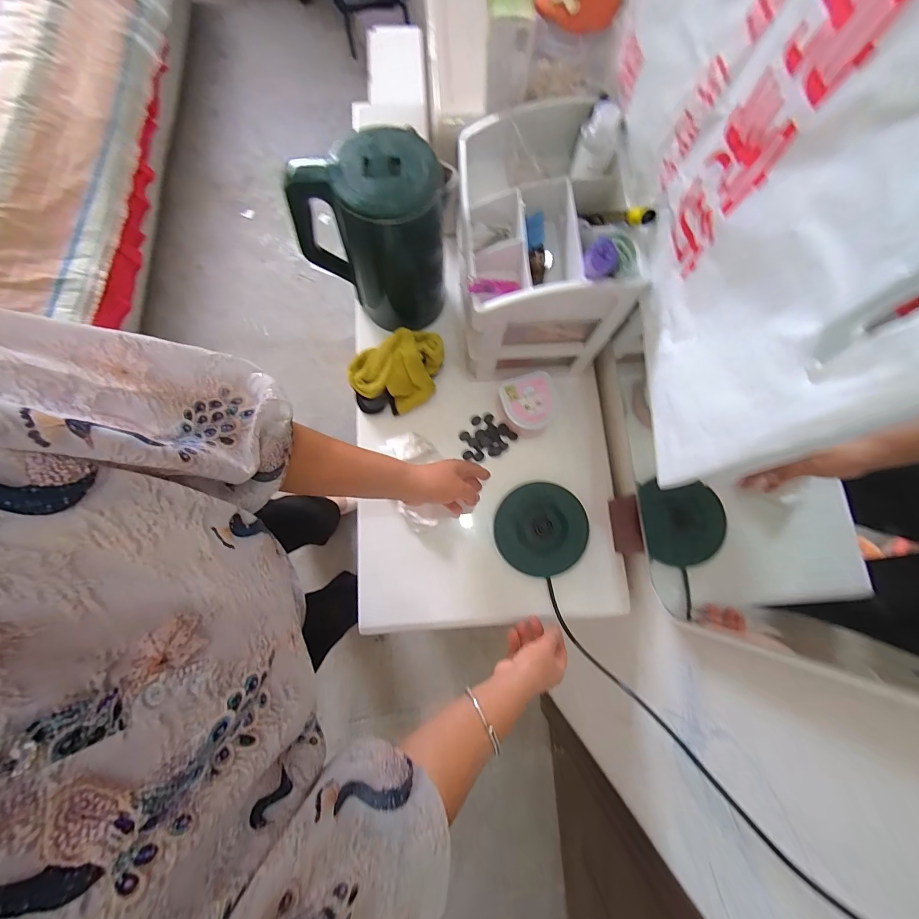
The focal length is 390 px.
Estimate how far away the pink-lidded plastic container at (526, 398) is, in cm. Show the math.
Edges: (528, 373), (527, 433)
Physical size ≈ 9.3 cm
Size in pixels = sqrt((528 - 527)^2 + (433 - 373)^2) = 60 px
Depth = focal length * physical size / size in pixels = 390 * 9.3 / 60 = 60.5 cm
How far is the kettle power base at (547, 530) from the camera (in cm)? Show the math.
Edges: (541, 481), (541, 578)
Physical size ≈ 14.7 cm
Size in pixels = 578 - 481 = 97 px
Depth = focal length * physical size / size in pixels = 390 * 14.7 / 97 = 59.1 cm
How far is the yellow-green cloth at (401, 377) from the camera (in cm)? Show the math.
Edges: (346, 370), (439, 370)
Physical size ≈ 14.6 cm
Size in pixels = 439 - 346 = 93 px
Depth = focal length * physical size / size in pixels = 390 * 14.6 / 93 = 61.2 cm
